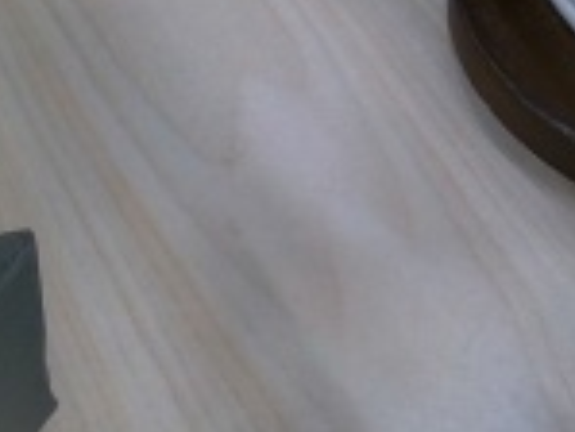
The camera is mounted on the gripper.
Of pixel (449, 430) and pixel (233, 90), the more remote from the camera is pixel (233, 90).
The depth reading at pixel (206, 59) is 17.6cm.
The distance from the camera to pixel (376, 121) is 16.4cm.
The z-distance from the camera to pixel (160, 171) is 16.1cm.
